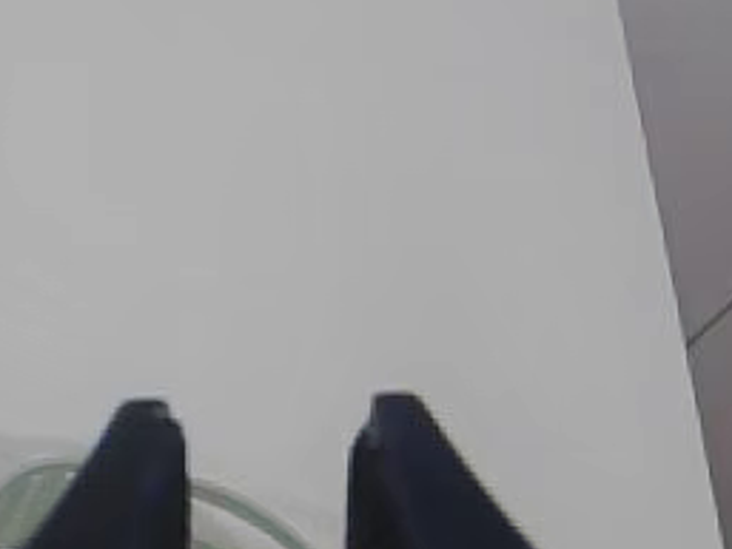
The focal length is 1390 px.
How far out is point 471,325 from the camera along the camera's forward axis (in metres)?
0.723

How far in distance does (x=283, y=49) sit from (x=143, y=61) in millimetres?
93

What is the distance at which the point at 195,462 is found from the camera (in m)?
0.597

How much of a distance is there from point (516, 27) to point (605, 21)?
0.282ft

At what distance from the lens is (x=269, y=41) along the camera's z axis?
0.788 m

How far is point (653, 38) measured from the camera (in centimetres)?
105.5

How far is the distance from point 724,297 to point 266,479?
2.506 feet

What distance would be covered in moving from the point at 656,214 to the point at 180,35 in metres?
0.306

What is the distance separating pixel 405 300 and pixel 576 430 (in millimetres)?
105

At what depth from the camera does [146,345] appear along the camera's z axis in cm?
62.1

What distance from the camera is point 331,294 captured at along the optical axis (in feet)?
2.271

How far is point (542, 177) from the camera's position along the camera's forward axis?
0.825 meters

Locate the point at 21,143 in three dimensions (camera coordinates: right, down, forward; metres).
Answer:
(-0.165, -0.062, 0.658)

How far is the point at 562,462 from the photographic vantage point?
0.694m

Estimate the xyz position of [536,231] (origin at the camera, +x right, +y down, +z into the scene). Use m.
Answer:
(0.096, -0.024, 0.792)

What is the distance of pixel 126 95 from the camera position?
2.327 feet

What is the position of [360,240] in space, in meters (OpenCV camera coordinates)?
(-0.003, -0.018, 0.723)
